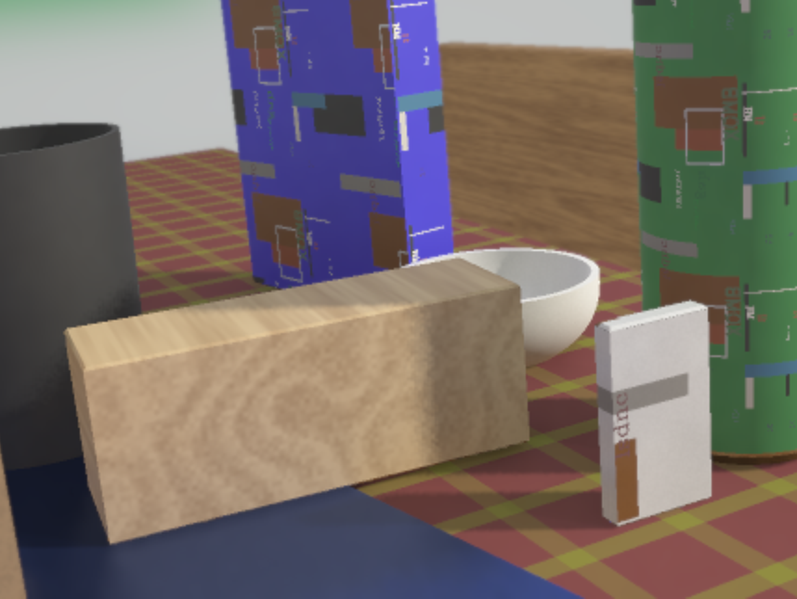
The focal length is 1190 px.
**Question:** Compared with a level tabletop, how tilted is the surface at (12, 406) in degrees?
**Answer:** 88

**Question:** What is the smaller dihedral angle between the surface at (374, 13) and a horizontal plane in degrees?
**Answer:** 90

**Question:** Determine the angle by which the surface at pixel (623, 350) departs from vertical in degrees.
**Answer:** 0

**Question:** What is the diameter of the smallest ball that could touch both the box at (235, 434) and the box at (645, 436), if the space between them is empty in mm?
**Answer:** 47

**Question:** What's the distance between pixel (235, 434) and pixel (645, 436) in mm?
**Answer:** 102

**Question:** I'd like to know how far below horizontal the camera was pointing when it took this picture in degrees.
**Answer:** 16

